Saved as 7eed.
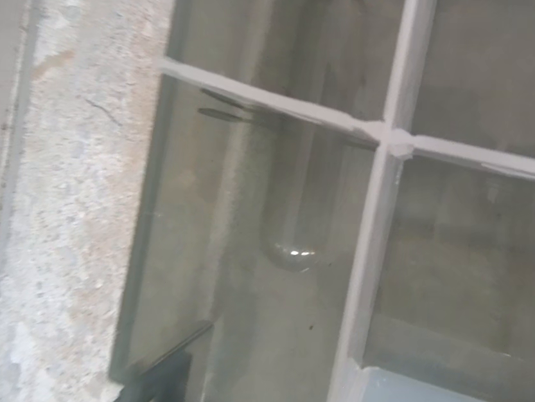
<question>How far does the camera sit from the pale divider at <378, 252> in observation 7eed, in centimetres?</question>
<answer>15.2 centimeters</answer>
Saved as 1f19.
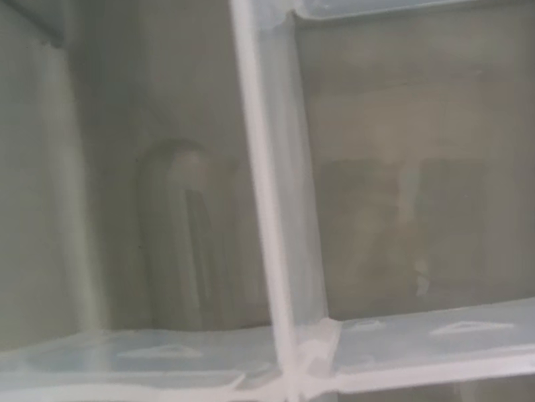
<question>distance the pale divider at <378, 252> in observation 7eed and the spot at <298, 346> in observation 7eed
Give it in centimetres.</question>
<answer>4.6 centimeters</answer>
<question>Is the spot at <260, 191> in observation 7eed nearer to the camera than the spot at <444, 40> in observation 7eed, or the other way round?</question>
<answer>the spot at <444, 40> in observation 7eed</answer>
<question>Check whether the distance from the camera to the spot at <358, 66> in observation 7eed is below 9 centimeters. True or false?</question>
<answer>false</answer>
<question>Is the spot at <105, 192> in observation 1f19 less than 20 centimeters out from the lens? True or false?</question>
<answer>true</answer>
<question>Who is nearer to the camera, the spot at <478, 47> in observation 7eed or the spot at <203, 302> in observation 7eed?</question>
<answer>the spot at <478, 47> in observation 7eed</answer>
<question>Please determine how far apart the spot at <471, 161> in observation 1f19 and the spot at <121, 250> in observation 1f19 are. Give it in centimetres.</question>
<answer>9.8 centimeters</answer>
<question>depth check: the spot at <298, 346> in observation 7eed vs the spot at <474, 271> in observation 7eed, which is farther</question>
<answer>the spot at <298, 346> in observation 7eed</answer>
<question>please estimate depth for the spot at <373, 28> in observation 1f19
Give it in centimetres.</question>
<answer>12.4 centimeters</answer>
